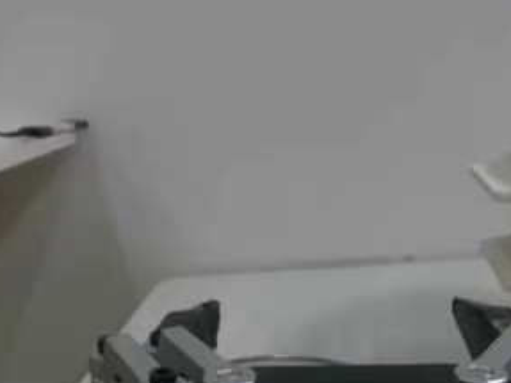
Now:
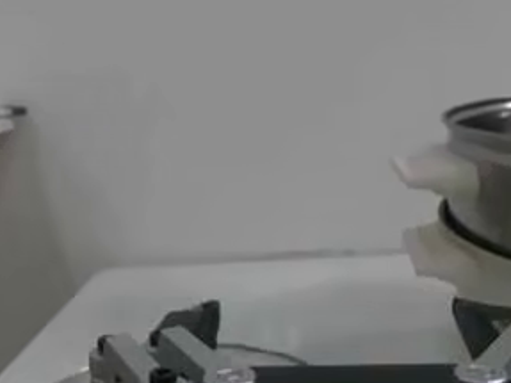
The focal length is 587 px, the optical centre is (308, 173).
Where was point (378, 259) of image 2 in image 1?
[439, 263]
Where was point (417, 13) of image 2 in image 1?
[474, 13]
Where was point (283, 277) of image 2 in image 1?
[345, 283]
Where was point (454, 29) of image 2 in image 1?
out of view
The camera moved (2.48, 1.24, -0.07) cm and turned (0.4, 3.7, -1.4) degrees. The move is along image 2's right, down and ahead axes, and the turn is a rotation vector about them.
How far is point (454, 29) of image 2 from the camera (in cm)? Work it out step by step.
In image 1: out of view, so can't triangulate
Depth ~ 71.7 cm
